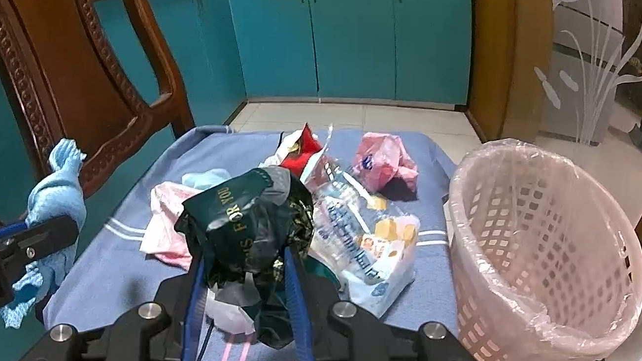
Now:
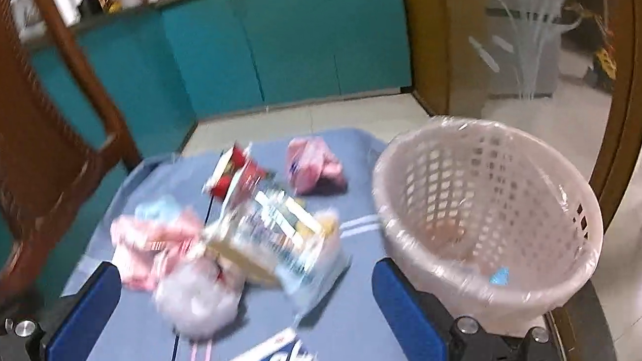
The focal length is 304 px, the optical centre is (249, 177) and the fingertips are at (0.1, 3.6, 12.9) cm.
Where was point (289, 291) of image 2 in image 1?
[356, 299]
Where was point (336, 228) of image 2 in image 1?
[415, 237]
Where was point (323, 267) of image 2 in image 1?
[397, 277]
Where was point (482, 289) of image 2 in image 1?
[546, 330]
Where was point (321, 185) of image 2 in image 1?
[389, 187]
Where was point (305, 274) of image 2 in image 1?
[380, 283]
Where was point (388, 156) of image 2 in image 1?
[466, 169]
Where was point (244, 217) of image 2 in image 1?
[317, 207]
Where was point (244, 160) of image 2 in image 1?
[317, 145]
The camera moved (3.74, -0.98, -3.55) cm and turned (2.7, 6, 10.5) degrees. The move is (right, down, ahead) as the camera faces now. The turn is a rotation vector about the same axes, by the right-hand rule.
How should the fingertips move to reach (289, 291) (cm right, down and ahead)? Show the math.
Match in image 1: (356, 299)
Lens distortion: too large to triangulate
Depth by eye: about 23.2 cm
Right of the camera: about 3.3 cm
Down from the camera: about 9.2 cm
Offset = (right, down, depth) - fingertips = (3.3, 9.2, 23.2) - (0.1, 3.6, 12.9) = (3.2, 5.6, 10.3) cm
Is that point where the fingertips would close? no
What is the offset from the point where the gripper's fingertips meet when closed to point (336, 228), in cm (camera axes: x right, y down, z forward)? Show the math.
Match in image 1: (415, 237)
Lens distortion: too large to triangulate
Depth by eye: about 25.0 cm
Right of the camera: about 7.5 cm
Down from the camera: about 4.4 cm
Offset = (right, down, depth) - fingertips = (7.5, 4.4, 25.0) - (0.1, 3.6, 12.9) = (7.4, 0.8, 12.1) cm
Is that point where the fingertips would close? no
